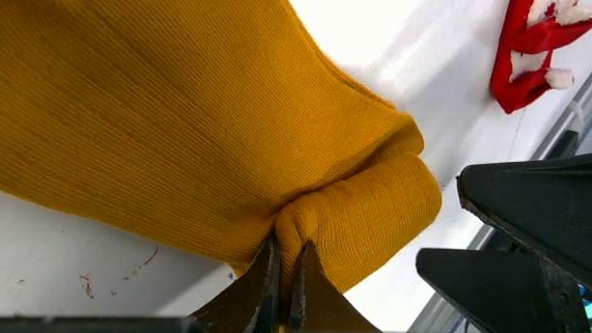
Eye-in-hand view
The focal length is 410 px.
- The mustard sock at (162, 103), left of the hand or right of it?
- left
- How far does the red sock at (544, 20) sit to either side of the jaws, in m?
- 0.140m right
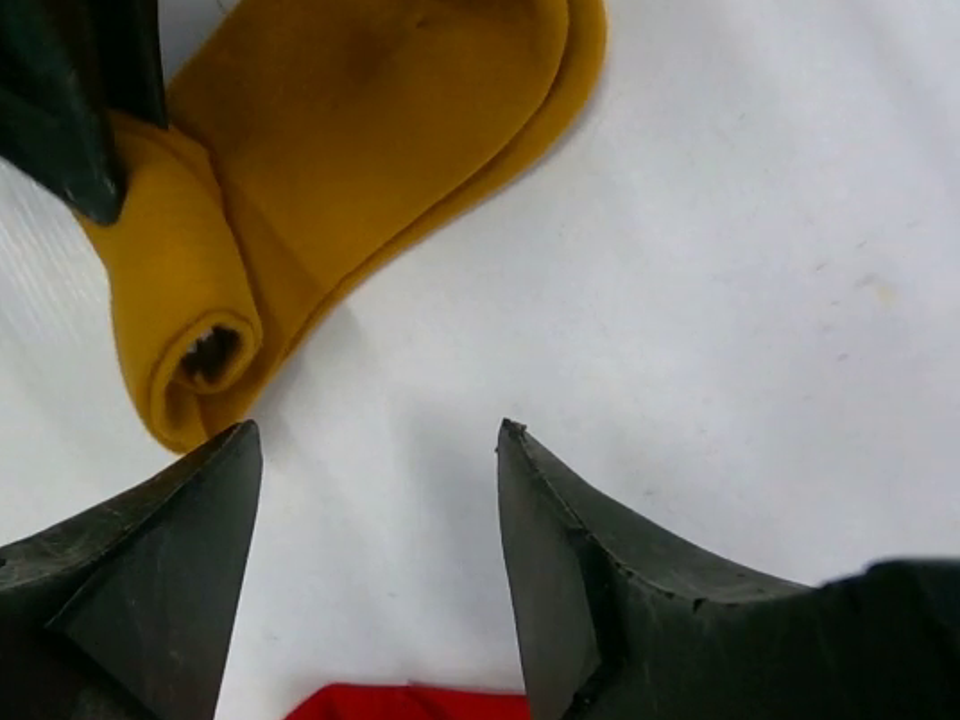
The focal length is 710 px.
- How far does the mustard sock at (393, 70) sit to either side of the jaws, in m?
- 0.002m right
